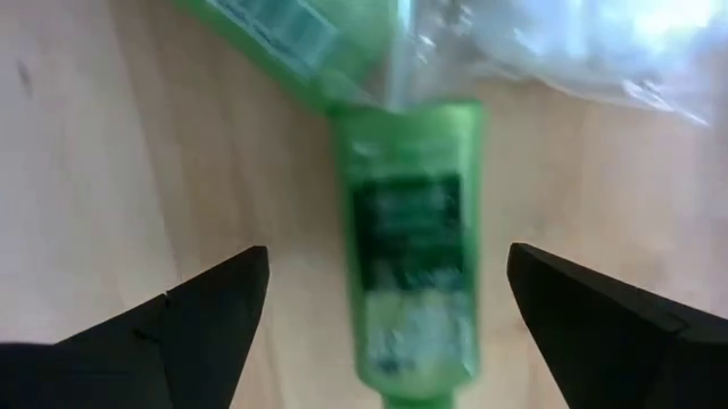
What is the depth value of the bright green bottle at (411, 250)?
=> 8.9 centimeters.
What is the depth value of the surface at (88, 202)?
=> 10.8 centimeters.
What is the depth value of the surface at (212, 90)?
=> 10.3 centimeters.
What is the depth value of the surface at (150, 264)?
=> 11.3 centimeters.
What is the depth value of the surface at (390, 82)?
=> 8.2 centimeters.
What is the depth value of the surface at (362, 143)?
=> 8.5 centimeters.
